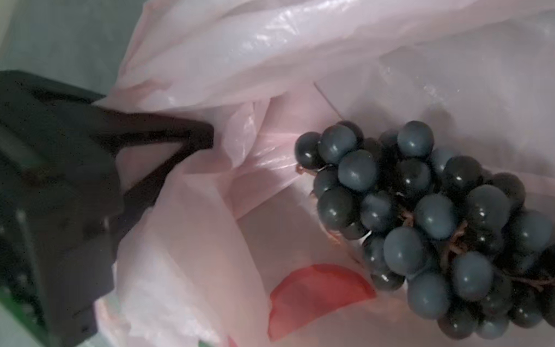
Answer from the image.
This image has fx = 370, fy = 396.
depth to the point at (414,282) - 14.1 centimeters
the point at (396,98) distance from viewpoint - 20.4 centimeters
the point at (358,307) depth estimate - 18.8 centimeters
